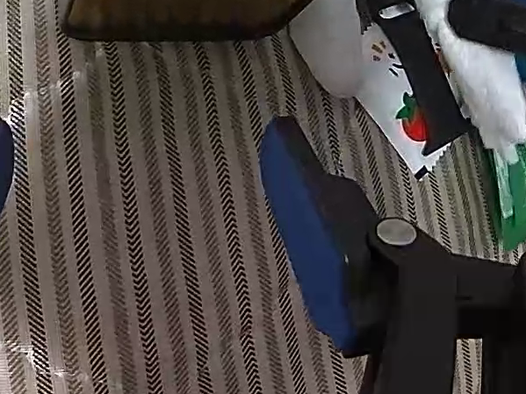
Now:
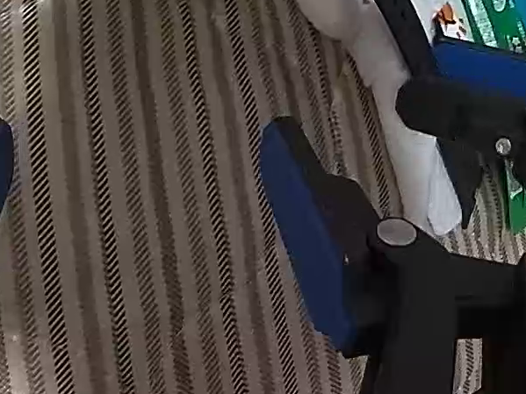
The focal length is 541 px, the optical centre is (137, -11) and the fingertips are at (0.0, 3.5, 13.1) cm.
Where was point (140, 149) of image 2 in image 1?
[169, 207]
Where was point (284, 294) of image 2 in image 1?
[296, 330]
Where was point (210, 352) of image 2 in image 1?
[232, 382]
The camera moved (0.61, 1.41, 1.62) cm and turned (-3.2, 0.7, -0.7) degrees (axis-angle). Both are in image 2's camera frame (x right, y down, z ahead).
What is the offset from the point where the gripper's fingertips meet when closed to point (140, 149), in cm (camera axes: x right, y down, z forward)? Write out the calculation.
Same point in image 1: (169, 207)
Lens distortion: too large to triangulate
Depth by eye ≈ 14.5 cm
Right of the camera = (x - centre x) · depth / focal length = (140 - 137) · 14.5 / 541 = 0.1 cm
Down from the camera = (y - centre y) · depth / focal length = (149 - (-11)) · 14.5 / 541 = 4.3 cm
Offset = (right, down, depth) - fingertips = (0.1, 4.3, 14.5) - (0.0, 3.5, 13.1) = (0.1, 0.8, 1.4) cm
Between the fingers? maybe
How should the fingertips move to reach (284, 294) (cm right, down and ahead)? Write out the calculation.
Same point in image 1: (296, 330)
Lens distortion: too large to triangulate
Depth by eye ≈ 13.6 cm
Right of the camera ≈ 4.3 cm
Down from the camera ≈ 8.9 cm
Offset = (right, down, depth) - fingertips = (4.3, 8.9, 13.6) - (0.0, 3.5, 13.1) = (4.3, 5.4, 0.5) cm
Between the fingers? no
